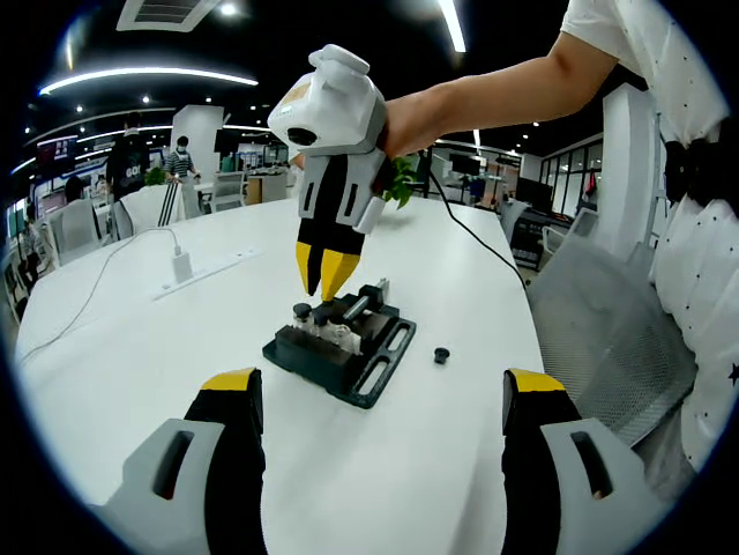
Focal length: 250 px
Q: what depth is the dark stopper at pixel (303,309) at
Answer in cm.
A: 22.9 centimetres
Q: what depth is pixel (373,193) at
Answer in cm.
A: 17.8 centimetres
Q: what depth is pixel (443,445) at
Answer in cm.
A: 16.2 centimetres
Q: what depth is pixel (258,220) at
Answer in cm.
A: 82.1 centimetres
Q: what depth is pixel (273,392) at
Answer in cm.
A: 19.8 centimetres
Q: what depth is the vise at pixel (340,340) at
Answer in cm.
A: 21.8 centimetres
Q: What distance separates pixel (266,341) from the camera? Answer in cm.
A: 26.2 centimetres
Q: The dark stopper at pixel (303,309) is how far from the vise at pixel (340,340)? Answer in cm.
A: 4.8 centimetres
